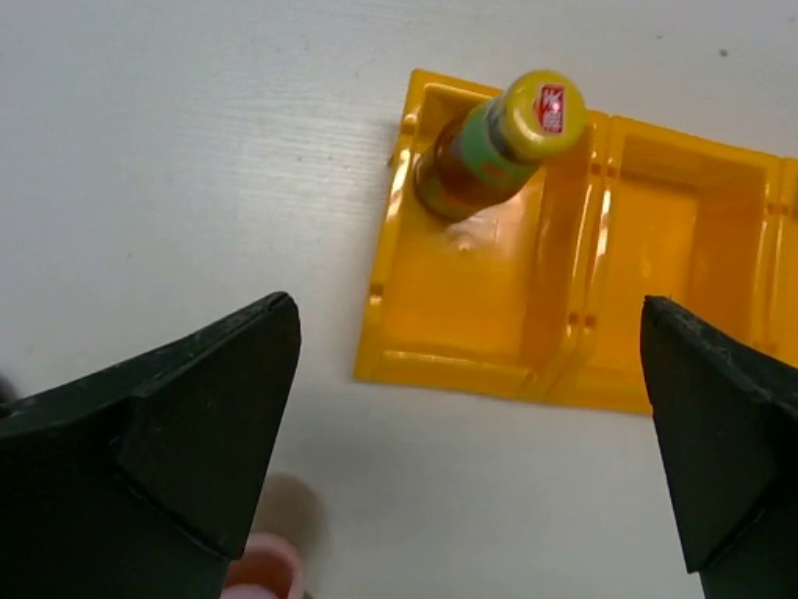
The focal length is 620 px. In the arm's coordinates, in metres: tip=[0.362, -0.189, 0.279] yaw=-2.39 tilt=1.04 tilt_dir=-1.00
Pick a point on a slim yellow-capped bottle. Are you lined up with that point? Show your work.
Slim yellow-capped bottle: pixel (488, 150)
Going straight down, the gripper lands at: (377, 311)
Error right in the image: about 0.035 m
Error up in the image: about 0.068 m
Image right, in the arm's axes = (cos(yaw), sin(yaw)) = (cos(-2.39), sin(-2.39)) = (-0.731, -0.683)
Image up, in the arm's axes = (-sin(yaw), cos(yaw)) = (0.683, -0.731)
Move = error right * image right + error up * image up = 0.035 * (-0.731, -0.683) + 0.068 * (0.683, -0.731) = (0.021, -0.074) m
Target = tip + move = (0.362, -0.189) + (0.021, -0.074) = (0.383, -0.263) m
Distance to move = sqrt(0.021^2 + (-0.074)^2) = 0.077 m
Lined up (within 0.02 m)? 0.077 >= 0.02, so no
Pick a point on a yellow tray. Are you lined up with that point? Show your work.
Yellow tray: pixel (512, 302)
Going straight down, the gripper lands at: (377, 311)
Error right in the image: about 0.099 m
Error up in the image: about 0.008 m
Image right, in the arm's axes = (cos(yaw), sin(yaw)) = (cos(-2.39), sin(-2.39)) = (-0.731, -0.683)
Image up, in the arm's axes = (-sin(yaw), cos(yaw)) = (0.683, -0.731)
Move = error right * image right + error up * image up = 0.099 * (-0.731, -0.683) + 0.008 * (0.683, -0.731) = (-0.067, -0.073) m
Target = tip + move = (0.362, -0.189) + (-0.067, -0.073) = (0.295, -0.262) m
Distance to move = sqrt((-0.067)^2 + (-0.073)^2) = 0.099 m
Lined up (within 0.02 m)? 0.099 >= 0.02, so no
